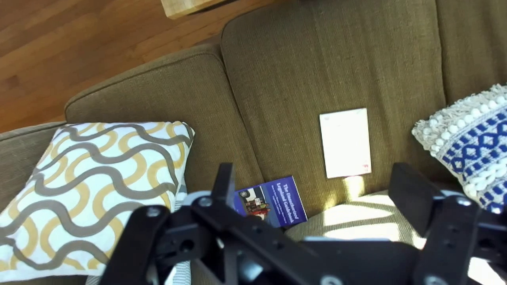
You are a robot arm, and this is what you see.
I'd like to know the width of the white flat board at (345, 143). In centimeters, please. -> The white flat board at (345, 143): about 12.7 centimeters.
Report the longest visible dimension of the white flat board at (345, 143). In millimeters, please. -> It's about 188 millimeters long.
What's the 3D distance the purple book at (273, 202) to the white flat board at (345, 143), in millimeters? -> I'd say 279 millimeters.
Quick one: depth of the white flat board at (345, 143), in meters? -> Estimated at 0.809 meters.
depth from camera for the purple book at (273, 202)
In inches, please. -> 35.0 inches.
